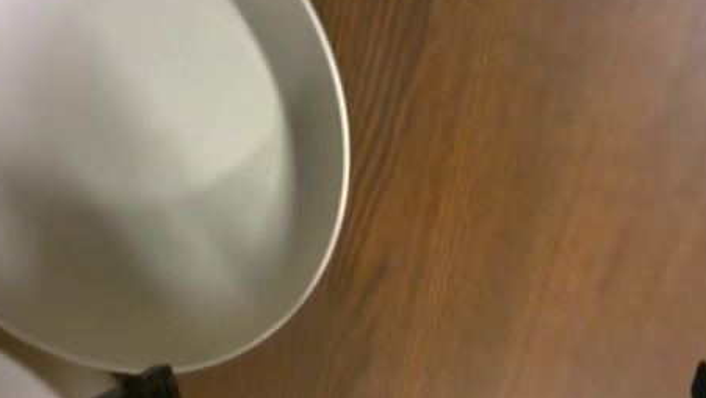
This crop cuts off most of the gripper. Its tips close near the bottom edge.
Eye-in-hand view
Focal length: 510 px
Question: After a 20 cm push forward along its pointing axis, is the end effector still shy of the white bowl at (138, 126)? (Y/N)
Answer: N.

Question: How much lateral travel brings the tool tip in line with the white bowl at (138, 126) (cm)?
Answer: 13.5 cm left.

